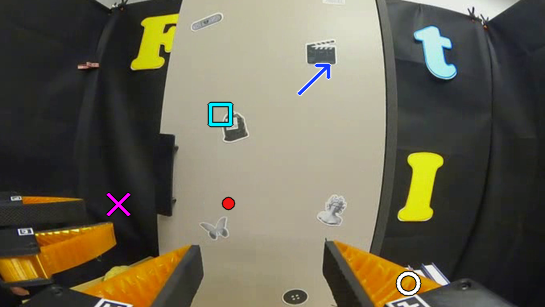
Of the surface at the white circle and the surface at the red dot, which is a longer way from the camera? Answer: surface at the red dot
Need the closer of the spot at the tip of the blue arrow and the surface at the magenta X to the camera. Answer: spot at the tip of the blue arrow
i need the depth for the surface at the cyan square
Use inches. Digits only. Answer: 16.2
